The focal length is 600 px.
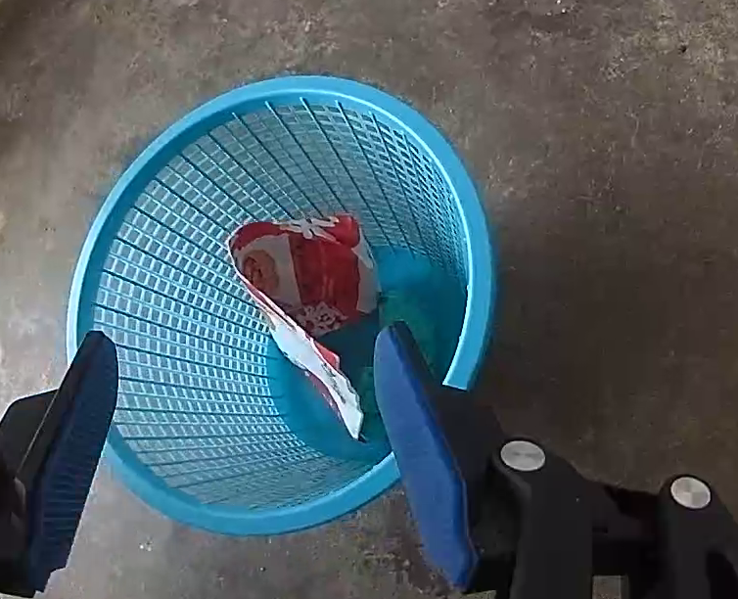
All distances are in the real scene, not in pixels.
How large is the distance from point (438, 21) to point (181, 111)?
1.035 ft

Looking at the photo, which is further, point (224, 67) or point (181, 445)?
point (224, 67)

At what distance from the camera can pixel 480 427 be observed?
0.311 ft

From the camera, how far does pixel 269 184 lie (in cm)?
41.4

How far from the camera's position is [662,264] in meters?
0.440

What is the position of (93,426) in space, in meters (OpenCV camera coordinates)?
(-0.048, 0.024, 0.099)

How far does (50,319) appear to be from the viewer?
639mm

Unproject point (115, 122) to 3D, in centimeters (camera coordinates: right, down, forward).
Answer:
(-32.0, -22.2, 69.1)

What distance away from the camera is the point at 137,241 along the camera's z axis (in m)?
0.376

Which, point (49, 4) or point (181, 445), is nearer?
point (181, 445)

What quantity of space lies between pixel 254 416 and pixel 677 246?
0.361 meters

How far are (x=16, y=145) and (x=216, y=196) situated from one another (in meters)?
0.564

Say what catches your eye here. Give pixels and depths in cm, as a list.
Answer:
- blue basket (151, 235): 38.4 cm
- red-and-white snack wrapper (312, 279): 43.3 cm
- green bag (405, 303): 48.8 cm

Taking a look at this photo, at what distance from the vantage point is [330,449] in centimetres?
48.0

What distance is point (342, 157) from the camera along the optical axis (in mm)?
377

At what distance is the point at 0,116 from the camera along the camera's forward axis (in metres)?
0.799

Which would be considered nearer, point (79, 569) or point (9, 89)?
point (79, 569)

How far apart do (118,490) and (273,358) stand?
0.220 metres
